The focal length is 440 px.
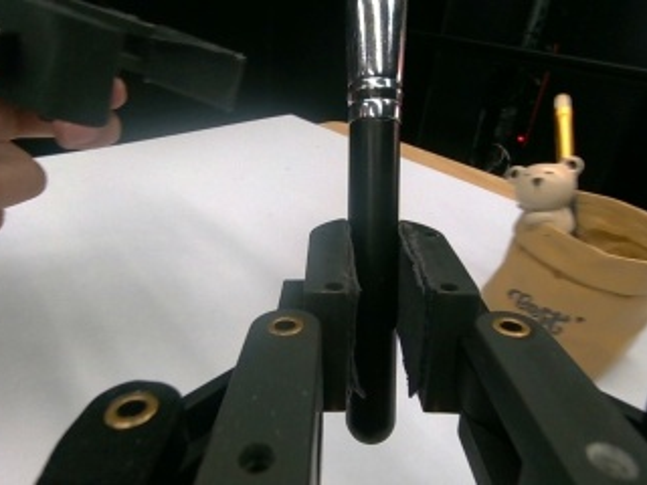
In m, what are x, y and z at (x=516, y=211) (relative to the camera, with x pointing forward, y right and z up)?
(0.407, 0.182, 0.029)

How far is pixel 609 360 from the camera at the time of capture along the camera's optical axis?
0.219m

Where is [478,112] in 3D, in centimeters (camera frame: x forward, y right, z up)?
(154.5, 55.1, 46.4)

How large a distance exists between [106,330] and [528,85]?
2.015 m

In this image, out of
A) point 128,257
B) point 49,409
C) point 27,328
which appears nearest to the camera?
point 49,409

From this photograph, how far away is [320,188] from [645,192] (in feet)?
5.646

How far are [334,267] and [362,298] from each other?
1.7 centimetres

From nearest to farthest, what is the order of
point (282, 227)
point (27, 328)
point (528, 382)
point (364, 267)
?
point (528, 382)
point (364, 267)
point (27, 328)
point (282, 227)

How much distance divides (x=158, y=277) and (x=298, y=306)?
9.15 inches

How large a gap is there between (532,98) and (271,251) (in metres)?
1.907

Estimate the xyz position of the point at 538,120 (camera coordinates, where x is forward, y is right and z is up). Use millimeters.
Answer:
(1840, 919, 521)

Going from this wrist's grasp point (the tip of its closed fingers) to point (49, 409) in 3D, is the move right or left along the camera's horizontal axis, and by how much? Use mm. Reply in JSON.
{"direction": "left", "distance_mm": 136}

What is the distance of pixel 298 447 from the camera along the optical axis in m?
0.048

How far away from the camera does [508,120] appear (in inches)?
73.37

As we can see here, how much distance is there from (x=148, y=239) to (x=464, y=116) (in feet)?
4.661

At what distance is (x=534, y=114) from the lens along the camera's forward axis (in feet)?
6.091

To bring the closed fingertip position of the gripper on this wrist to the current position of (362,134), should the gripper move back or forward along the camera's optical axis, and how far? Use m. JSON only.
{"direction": "back", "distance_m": 0.024}

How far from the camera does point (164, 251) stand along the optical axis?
315mm

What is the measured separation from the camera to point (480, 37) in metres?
1.460

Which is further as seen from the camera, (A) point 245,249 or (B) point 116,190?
(B) point 116,190

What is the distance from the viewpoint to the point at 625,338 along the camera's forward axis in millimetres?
211

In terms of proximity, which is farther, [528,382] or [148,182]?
[148,182]

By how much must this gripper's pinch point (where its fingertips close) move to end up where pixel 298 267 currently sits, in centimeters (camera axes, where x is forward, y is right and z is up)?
(19.6, -2.9, -0.9)

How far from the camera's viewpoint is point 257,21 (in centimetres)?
120.7

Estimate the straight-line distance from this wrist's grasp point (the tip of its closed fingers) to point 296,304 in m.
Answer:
0.035

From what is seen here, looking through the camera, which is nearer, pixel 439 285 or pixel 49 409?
pixel 439 285

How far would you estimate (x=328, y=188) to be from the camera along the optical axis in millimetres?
425
